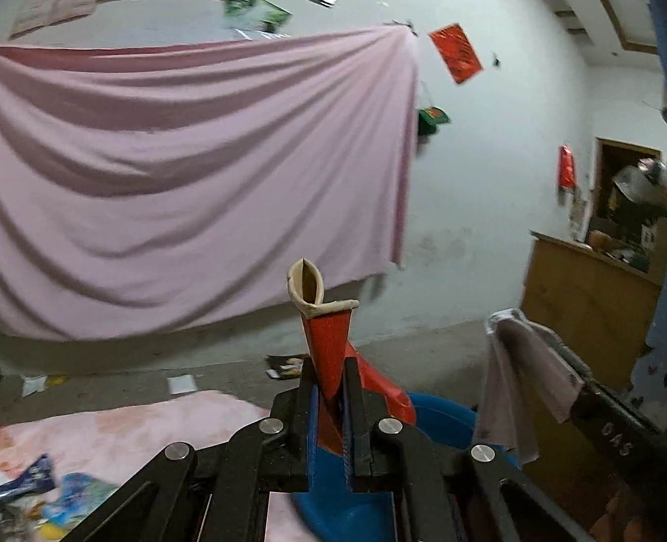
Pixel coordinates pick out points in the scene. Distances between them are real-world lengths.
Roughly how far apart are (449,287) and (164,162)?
57.50 inches

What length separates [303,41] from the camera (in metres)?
0.85

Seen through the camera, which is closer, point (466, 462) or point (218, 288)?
point (466, 462)

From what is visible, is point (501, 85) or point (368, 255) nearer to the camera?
point (368, 255)

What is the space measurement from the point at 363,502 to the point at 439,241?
1251 mm

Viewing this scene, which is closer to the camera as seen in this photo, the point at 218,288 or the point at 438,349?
the point at 218,288

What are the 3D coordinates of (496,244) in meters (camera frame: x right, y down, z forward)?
(1.003, -0.172, 1.675)

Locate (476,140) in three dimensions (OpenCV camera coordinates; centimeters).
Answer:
(75.5, -69.7, 137.0)

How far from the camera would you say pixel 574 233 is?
2307mm

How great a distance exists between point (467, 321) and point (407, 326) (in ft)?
1.72

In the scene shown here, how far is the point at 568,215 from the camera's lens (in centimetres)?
215.7

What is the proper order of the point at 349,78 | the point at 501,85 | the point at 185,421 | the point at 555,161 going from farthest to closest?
the point at 555,161, the point at 501,85, the point at 349,78, the point at 185,421

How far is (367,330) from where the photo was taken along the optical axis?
4.605 feet

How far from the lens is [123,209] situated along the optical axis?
750 mm

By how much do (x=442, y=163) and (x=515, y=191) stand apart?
28.63 inches

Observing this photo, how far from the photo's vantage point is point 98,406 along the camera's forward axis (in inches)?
28.34

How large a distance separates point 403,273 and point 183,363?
1.03 m

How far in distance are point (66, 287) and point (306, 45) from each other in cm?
113.3

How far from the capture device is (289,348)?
1.24 meters

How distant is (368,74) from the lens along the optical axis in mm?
988

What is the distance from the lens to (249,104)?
849 millimetres

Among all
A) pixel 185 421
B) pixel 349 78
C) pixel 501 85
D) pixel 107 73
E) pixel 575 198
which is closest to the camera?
pixel 185 421

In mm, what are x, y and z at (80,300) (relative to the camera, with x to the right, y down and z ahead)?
(-784, 79, 696)
